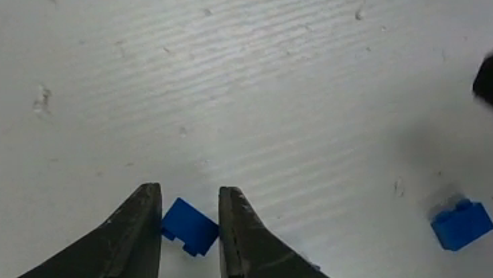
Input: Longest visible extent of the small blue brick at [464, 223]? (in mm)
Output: Around 18 millimetres, longest side.
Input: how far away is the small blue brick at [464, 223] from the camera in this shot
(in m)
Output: Somewhere near 0.169 metres.
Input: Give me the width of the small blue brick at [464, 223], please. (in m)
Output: About 0.011 metres across.
